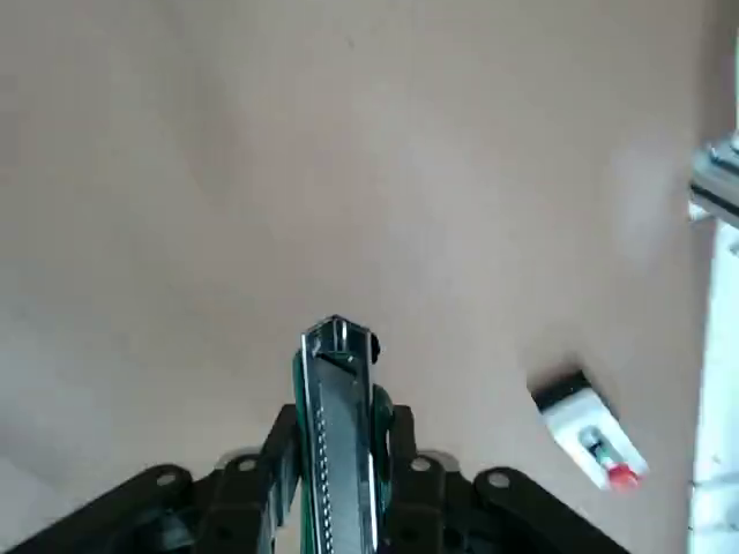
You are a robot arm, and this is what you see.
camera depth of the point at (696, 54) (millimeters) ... 366
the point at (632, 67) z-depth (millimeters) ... 366
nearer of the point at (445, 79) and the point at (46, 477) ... point at (445, 79)
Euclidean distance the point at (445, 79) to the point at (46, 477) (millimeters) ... 675
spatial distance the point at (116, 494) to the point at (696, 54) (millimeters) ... 481
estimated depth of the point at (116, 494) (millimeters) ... 97
